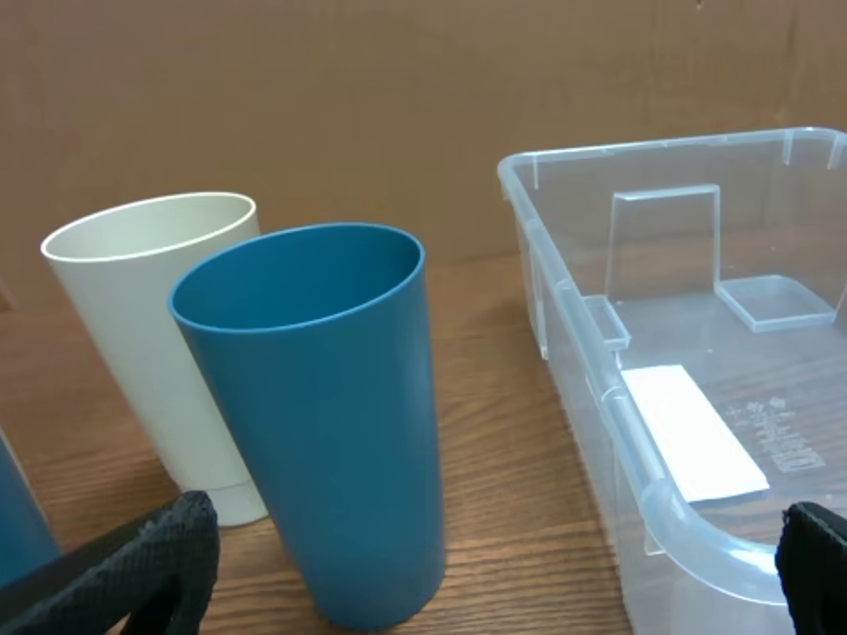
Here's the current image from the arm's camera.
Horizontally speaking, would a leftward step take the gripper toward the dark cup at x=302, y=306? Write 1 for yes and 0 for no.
1
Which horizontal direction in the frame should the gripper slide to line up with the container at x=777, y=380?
Right
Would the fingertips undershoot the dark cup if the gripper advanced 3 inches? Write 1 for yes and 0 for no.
1
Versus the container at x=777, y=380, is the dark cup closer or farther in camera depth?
Closer
